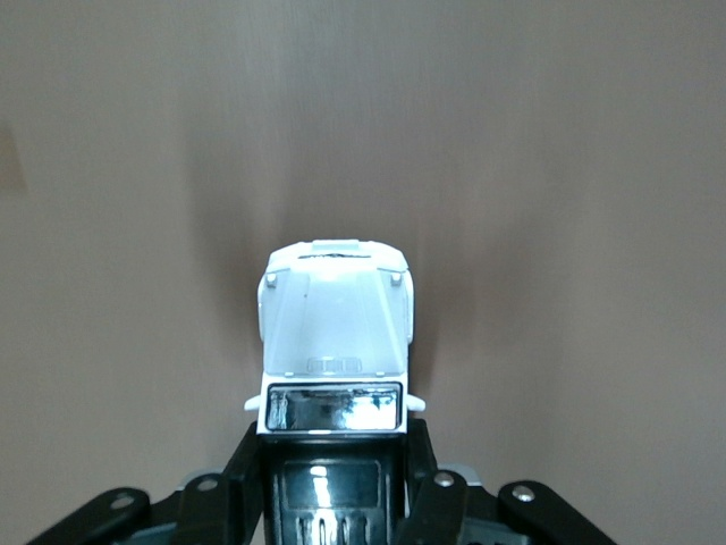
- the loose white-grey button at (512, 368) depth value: Not in view.
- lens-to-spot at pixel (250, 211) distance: 0.158 m.
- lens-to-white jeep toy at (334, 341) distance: 0.143 m.
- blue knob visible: False.
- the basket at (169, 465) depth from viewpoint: Not in this picture.
